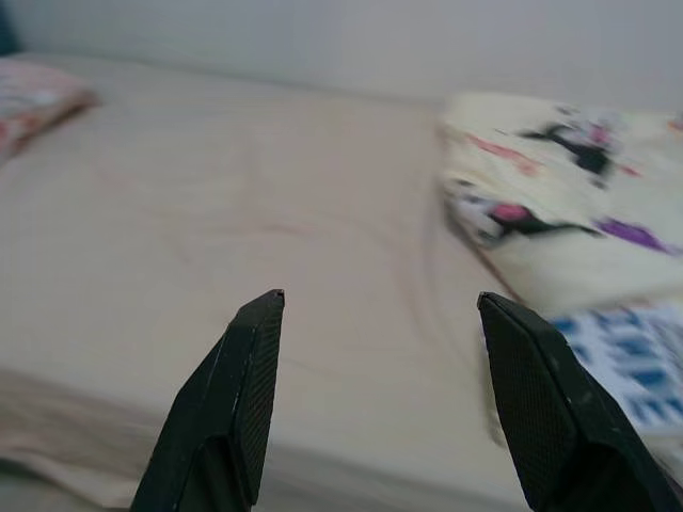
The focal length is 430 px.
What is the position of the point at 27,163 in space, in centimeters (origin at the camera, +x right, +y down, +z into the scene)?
(-56.4, -15.8, 78.2)

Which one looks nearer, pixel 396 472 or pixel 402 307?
pixel 396 472

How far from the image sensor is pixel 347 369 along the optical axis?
0.469 m

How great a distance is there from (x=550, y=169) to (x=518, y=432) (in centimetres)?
70.7

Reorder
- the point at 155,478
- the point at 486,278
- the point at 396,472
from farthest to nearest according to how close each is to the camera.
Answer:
the point at 486,278, the point at 396,472, the point at 155,478

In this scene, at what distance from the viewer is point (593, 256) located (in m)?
0.477

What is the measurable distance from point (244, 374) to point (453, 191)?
600 millimetres

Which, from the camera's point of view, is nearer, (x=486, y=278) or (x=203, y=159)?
(x=486, y=278)

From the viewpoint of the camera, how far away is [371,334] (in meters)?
0.505

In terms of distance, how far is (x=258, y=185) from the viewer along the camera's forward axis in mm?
753

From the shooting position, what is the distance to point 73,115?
879 millimetres

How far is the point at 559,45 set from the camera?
0.864m

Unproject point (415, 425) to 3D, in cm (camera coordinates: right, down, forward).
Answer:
(7.2, 16.9, 42.4)

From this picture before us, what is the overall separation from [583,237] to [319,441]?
361mm

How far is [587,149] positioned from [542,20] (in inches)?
11.51

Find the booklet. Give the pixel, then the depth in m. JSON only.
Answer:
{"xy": [629, 363], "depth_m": 0.404}

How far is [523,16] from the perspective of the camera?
85.2cm

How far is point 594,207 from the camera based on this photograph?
0.642m
